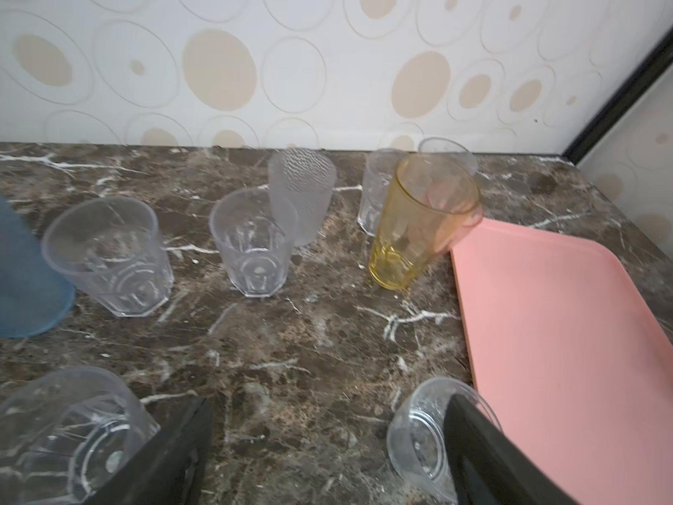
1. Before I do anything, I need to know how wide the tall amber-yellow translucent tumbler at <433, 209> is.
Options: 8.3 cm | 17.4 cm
8.3 cm
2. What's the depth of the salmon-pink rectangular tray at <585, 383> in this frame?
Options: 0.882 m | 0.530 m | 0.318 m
0.318 m
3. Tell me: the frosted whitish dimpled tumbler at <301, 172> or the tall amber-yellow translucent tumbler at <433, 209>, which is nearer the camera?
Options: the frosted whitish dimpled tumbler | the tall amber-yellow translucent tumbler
the tall amber-yellow translucent tumbler
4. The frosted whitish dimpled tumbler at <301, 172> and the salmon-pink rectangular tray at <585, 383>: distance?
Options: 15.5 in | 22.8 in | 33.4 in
15.5 in
